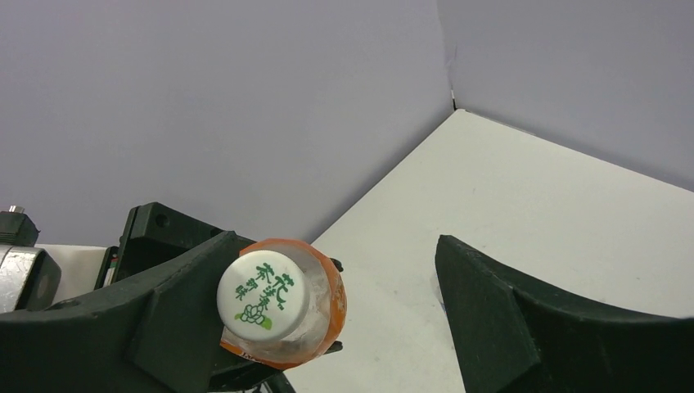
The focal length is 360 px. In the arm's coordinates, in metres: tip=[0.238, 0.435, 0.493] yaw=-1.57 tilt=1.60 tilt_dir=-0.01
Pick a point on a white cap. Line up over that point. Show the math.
White cap: pixel (263, 294)
Spot straight below the gripper: below the image
Offset right in the image ≈ -0.017 m
Offset up in the image ≈ -0.033 m, ignoring height (the point only appears above the landing spot because of the viewpoint)
Image right, in the arm's axes = (cos(yaw), sin(yaw)) = (cos(-1.57), sin(-1.57)) = (0.001, -1.000)
Image up, in the arm's axes = (-sin(yaw), cos(yaw)) = (1.000, 0.001)
Move = offset right × image right + offset up × image up = -0.017 × (0.001, -1.000) + (-0.033) × (1.000, 0.001) = (-0.033, 0.017) m
Goal = tip + move = (0.238, 0.435) + (-0.033, 0.017) = (0.205, 0.452) m
Distance to move = √((-0.033)² + 0.017²) = 0.037 m
Lined up before the move (within 0.02 m)? 0.037 ≥ 0.02, so no
